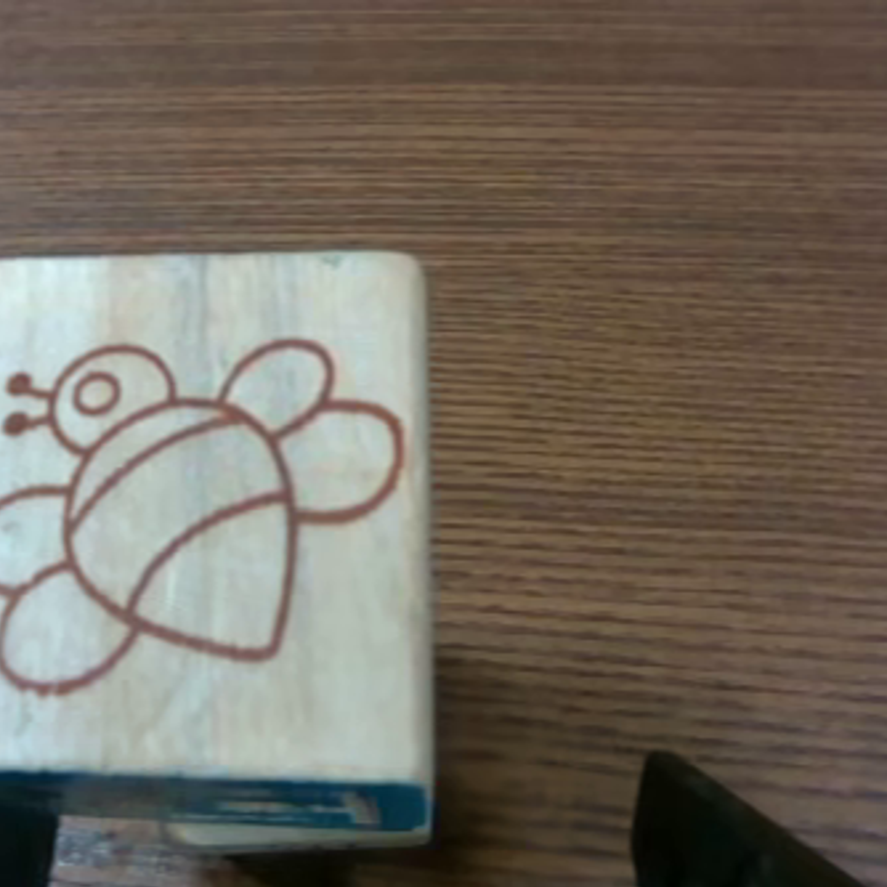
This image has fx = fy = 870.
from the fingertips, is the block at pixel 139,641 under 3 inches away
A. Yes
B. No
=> A. Yes
